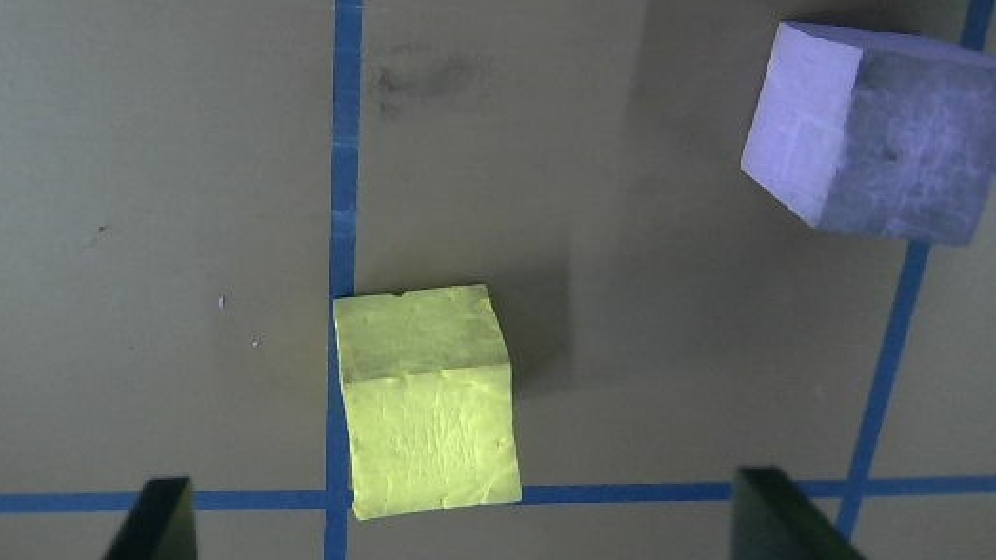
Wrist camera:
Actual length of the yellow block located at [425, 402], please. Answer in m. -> 0.082
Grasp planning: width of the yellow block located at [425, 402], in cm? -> 5.8
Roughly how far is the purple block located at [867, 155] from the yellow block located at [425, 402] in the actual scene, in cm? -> 16.6
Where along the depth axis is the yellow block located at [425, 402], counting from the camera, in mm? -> 303
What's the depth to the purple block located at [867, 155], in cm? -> 28.1
